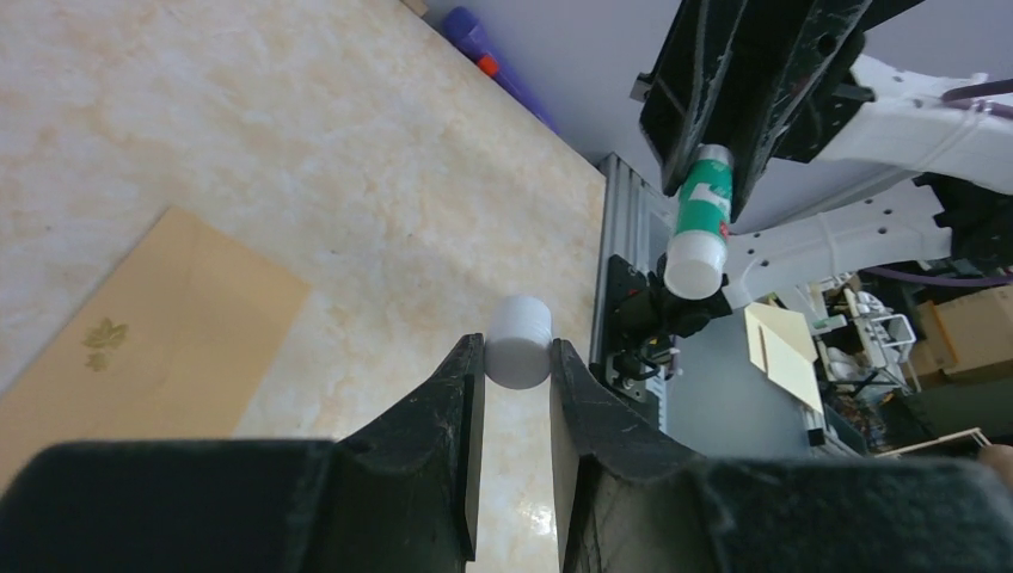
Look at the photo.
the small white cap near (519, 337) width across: 1.7 centimeters
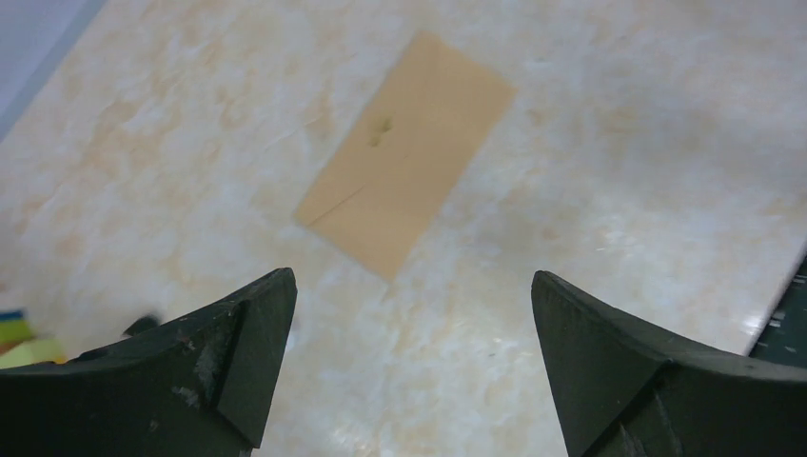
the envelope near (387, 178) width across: 11.0 centimeters
